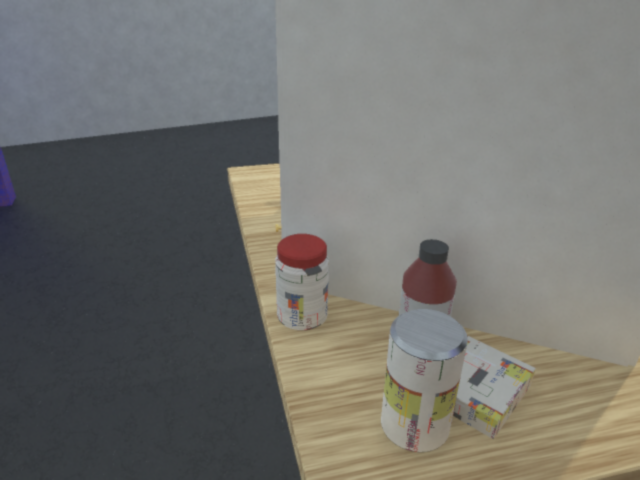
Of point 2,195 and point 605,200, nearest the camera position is point 605,200.
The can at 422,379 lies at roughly 17.6 in from the camera.
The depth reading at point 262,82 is 137.1 in.
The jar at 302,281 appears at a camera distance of 23.7 in.
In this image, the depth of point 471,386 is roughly 21.1 in.
